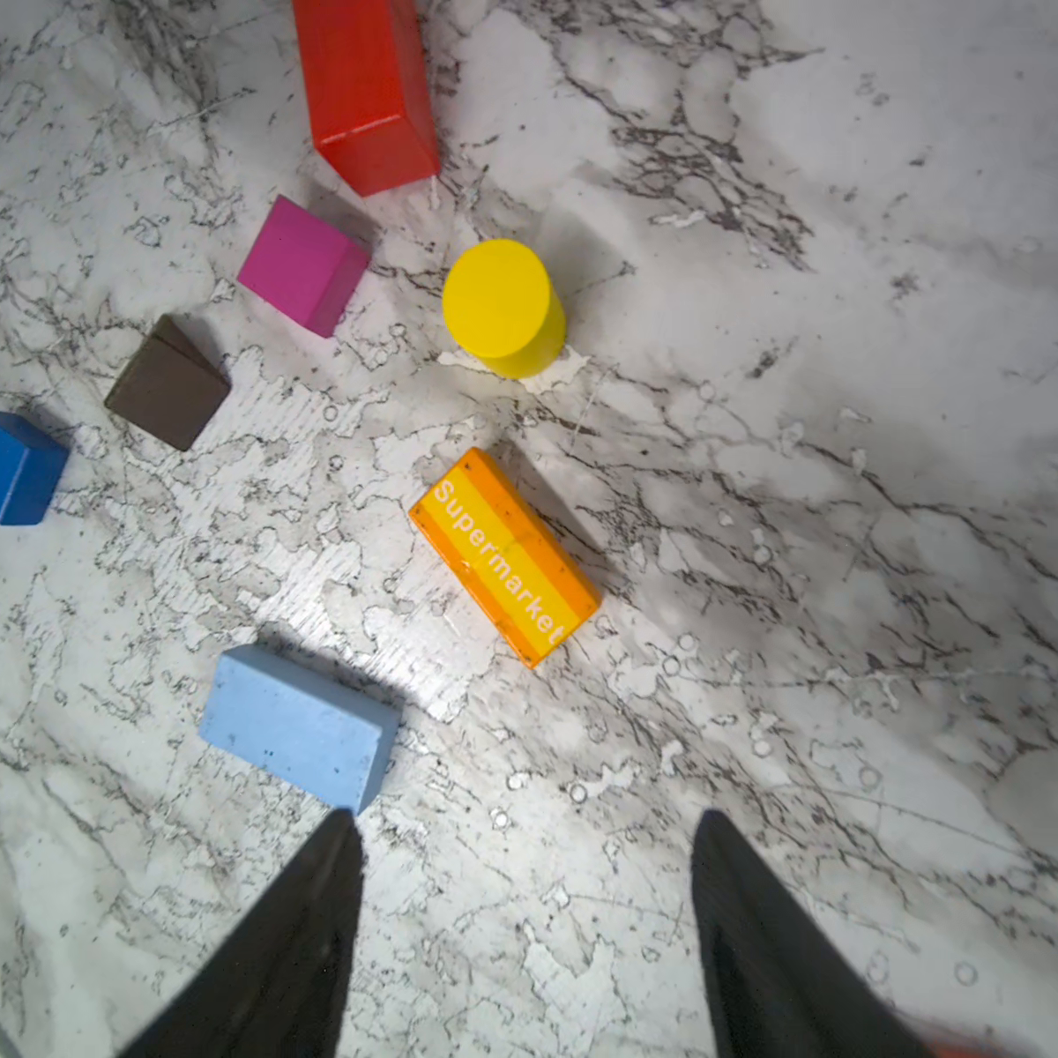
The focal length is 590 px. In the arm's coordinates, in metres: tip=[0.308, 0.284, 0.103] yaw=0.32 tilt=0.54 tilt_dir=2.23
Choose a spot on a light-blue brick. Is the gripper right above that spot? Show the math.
Light-blue brick: at (298, 724)
Where the gripper would land: (581, 696)
Error right in the image ≈ -0.089 m
Error up in the image ≈ -0.010 m
Image right, in the arm's axes = (cos(yaw), sin(yaw)) = (cos(0.32), sin(0.32)) = (0.949, 0.315)
Image up, in the arm's axes = (-sin(yaw), cos(yaw)) = (-0.315, 0.949)
Move = error right * image right + error up * image up = -0.089 * (0.949, 0.315) + (-0.010) * (-0.315, 0.949) = (-0.081, -0.038) m
New position = tip + move = (0.308, 0.284) + (-0.081, -0.038) = (0.227, 0.246) m
Distance to move = sqrt((-0.081)^2 + (-0.038)^2) = 0.089 m
Lined up (within 0.02 m)? 0.089 >= 0.02, so no
